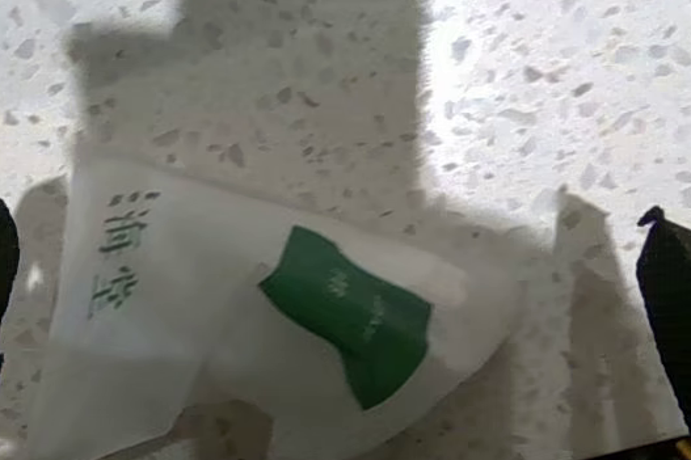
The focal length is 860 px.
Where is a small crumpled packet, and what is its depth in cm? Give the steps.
Position in the image: (258, 321)
Opposite edges: (54, 311), (464, 381)
Size in the image = sqrt((464 - 54)**2 + (381 - 311)**2) = 416 px
Physical size ~ 6.7 cm
Distance from the camera = focal length * physical size / size in the image = 860 * 6.7 / 416 = 13.9 cm
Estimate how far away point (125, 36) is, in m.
0.16
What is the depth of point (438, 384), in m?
0.14
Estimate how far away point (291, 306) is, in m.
0.13
